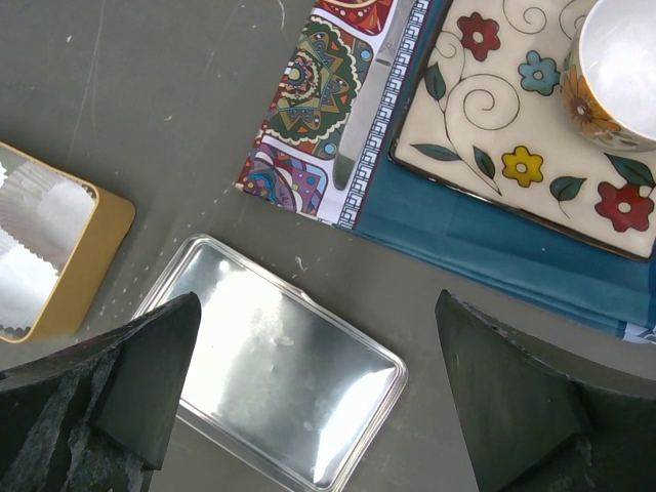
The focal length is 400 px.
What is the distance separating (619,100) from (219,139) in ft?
1.026

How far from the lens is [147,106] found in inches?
12.85

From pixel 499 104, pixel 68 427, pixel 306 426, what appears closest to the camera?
pixel 68 427

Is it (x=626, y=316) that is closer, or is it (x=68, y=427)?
(x=68, y=427)

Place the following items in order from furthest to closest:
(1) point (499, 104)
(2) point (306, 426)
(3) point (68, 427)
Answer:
(1) point (499, 104) → (2) point (306, 426) → (3) point (68, 427)

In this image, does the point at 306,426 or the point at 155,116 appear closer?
the point at 306,426

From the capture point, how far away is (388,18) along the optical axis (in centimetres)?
33.2

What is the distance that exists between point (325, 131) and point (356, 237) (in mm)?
87

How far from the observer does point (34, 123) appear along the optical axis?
0.324 meters

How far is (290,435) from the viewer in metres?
0.292

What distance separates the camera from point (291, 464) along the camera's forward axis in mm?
289

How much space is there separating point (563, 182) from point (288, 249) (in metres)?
0.217

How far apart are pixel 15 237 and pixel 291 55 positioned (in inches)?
9.74

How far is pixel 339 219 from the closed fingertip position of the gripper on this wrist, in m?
0.165

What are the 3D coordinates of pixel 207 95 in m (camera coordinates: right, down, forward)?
(-0.098, -0.126, 0.327)

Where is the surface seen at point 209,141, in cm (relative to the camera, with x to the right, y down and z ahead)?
(-9.5, -8.6, 32.2)

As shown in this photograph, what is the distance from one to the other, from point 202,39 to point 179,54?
0.075 ft

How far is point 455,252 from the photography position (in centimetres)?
30.7

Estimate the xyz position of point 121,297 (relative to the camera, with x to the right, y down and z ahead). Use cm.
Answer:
(-15.8, 3.7, 30.6)

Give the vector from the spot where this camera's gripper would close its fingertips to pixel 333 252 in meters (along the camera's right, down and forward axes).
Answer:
(0.008, -0.018, 0.161)

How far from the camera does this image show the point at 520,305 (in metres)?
0.306

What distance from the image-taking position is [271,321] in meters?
0.303

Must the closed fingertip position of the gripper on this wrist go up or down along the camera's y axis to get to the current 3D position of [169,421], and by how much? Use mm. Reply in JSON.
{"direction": "down", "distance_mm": 32}

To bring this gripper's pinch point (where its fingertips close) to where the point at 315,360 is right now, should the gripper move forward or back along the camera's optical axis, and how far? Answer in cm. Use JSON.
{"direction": "forward", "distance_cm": 15.0}

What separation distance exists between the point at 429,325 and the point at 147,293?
217mm

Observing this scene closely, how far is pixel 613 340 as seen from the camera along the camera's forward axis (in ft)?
0.991
